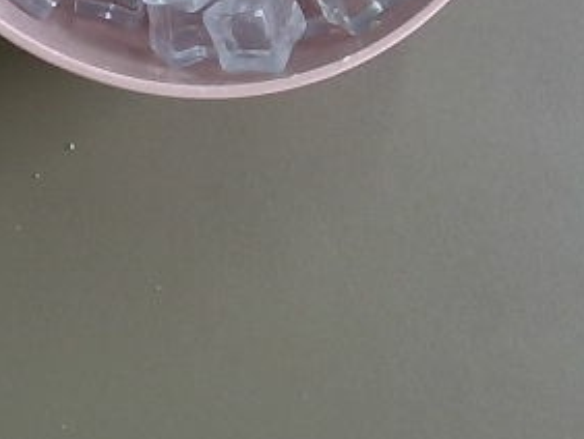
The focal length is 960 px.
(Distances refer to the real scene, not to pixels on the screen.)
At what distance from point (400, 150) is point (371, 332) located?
7.1cm

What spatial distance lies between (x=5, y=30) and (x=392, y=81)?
0.554 ft

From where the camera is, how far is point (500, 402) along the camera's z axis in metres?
0.393

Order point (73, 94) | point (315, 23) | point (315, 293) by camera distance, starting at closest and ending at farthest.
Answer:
point (315, 23)
point (73, 94)
point (315, 293)

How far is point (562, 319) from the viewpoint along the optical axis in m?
0.395

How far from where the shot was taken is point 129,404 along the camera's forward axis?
36.1 centimetres

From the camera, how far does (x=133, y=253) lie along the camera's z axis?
1.166 ft

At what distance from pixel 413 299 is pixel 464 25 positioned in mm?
108

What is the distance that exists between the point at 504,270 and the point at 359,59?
0.494 feet

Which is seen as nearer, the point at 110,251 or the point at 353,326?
the point at 110,251

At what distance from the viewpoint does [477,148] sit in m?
0.380

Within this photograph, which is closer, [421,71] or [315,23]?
[315,23]

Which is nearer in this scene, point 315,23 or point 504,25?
point 315,23

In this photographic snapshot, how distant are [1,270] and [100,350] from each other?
4.8cm

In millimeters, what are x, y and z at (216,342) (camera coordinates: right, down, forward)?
(-29, 46, 366)

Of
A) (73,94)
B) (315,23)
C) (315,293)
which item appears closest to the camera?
(315,23)

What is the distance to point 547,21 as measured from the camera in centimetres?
38.2

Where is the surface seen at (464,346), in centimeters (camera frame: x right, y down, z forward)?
(6.7, 4.9, 38.7)

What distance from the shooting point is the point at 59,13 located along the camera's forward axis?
29.4cm

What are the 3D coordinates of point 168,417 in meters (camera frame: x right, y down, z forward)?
(-0.047, 0.074, 0.365)

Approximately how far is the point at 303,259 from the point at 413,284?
0.045 meters

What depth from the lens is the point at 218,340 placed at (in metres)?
0.366

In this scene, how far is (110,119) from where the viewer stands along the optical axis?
13.72 inches
